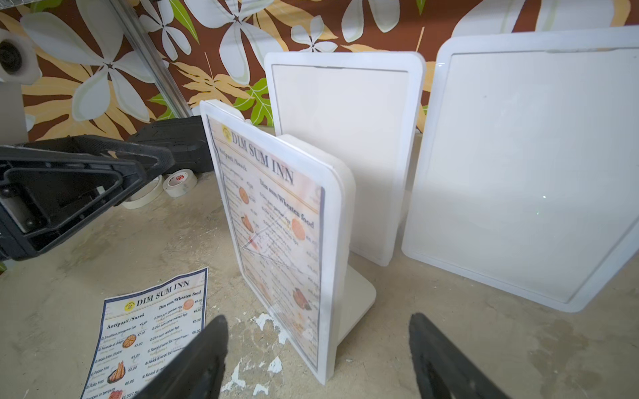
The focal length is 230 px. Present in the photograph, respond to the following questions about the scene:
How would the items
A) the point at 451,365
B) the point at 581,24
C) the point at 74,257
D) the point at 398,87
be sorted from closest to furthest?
the point at 451,365 < the point at 398,87 < the point at 581,24 < the point at 74,257

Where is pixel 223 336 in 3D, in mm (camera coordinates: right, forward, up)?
(-39, 91, -52)

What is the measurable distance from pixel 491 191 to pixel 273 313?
25.2 cm

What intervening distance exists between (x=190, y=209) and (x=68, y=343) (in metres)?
0.228

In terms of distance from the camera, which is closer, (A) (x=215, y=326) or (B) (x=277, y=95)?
(A) (x=215, y=326)

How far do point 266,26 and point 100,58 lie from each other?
0.423 meters

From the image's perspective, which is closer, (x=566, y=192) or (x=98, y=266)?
(x=566, y=192)

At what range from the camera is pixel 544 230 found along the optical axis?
202 millimetres

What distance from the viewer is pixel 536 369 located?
0.204 m

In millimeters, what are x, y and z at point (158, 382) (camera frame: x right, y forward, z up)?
(-44, 62, -47)

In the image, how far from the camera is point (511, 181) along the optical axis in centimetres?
19.7

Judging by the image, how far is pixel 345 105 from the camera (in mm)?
210

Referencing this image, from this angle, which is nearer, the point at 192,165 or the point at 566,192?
the point at 566,192

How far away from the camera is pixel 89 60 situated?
1.707ft

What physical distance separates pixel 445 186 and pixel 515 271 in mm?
111

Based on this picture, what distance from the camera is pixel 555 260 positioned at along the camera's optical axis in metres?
0.209

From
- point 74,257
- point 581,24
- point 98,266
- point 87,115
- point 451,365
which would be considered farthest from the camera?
point 87,115

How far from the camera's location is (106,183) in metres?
0.179

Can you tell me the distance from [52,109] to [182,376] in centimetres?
71.6

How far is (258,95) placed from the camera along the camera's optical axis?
593mm

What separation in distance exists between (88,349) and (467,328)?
45.7 cm

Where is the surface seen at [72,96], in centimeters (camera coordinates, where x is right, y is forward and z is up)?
(-55.9, 50.3, 21.8)

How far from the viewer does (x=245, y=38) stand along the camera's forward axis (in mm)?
502
